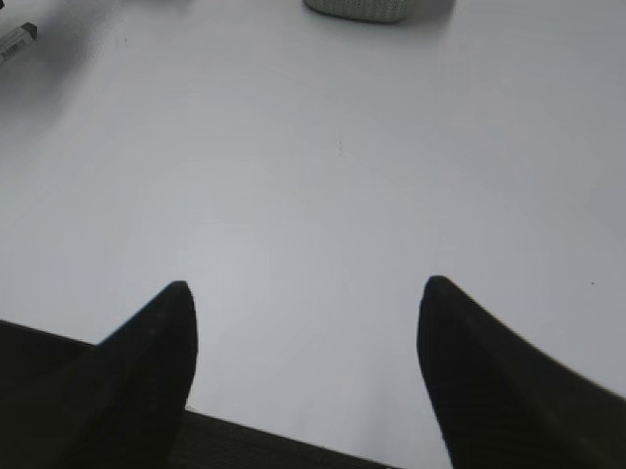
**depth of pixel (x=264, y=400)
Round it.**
32 cm

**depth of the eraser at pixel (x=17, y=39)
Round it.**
46 cm

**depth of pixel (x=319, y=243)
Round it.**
37 cm

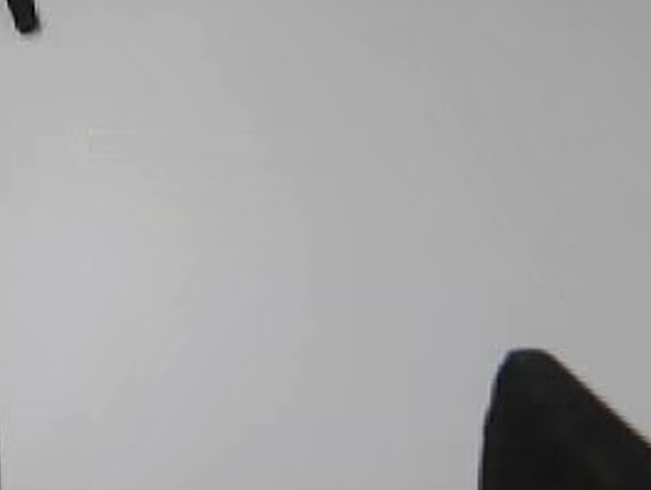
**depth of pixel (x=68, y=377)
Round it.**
34 cm

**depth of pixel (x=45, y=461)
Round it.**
33 cm

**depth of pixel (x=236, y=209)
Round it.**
36 cm

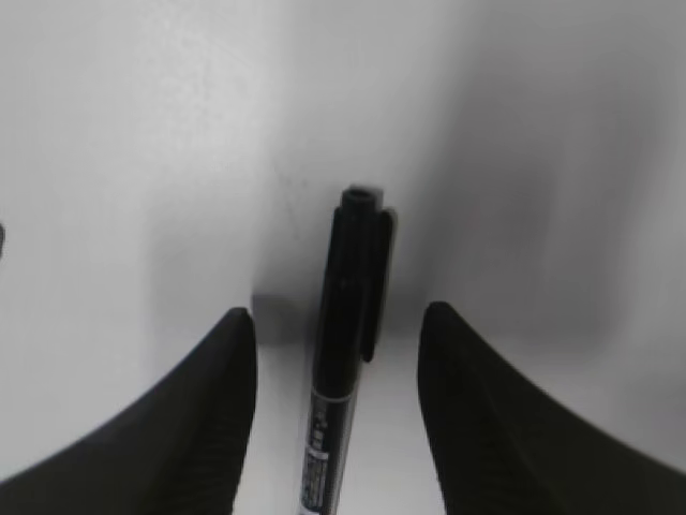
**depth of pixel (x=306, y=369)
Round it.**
13 cm

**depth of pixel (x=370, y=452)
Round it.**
14 cm

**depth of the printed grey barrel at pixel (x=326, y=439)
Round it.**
13 cm

